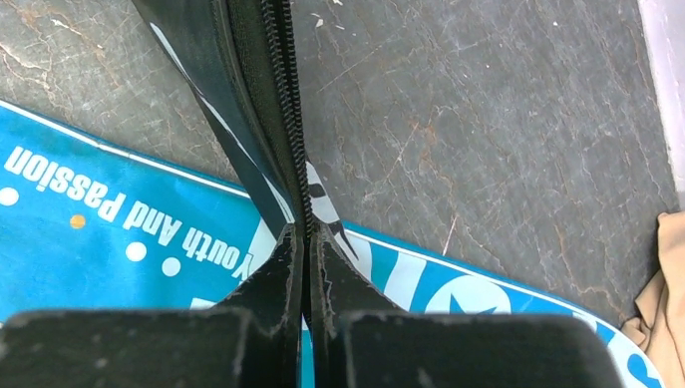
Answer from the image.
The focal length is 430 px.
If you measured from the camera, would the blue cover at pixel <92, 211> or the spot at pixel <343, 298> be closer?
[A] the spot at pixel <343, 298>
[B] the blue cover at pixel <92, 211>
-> A
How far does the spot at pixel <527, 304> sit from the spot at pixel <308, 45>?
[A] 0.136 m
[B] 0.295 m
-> B
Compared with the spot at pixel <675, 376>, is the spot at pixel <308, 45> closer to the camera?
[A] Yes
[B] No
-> A
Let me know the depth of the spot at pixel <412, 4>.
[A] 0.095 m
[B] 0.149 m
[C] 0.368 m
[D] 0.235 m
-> C
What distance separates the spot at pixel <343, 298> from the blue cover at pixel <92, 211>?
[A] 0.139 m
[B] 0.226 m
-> B
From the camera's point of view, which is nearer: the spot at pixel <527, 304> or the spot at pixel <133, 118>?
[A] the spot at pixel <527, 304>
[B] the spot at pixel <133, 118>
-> B
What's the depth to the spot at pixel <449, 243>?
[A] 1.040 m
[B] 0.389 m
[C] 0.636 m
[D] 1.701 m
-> B
